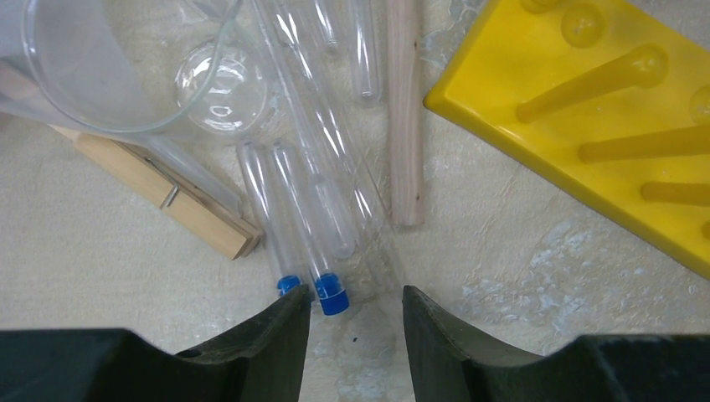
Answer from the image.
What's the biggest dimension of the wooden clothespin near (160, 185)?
About 9.0 cm.
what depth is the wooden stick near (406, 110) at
About 16.4 cm.
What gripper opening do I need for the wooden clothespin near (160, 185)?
About 1.7 cm.
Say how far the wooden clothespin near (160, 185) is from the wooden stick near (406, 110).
About 11.4 cm.
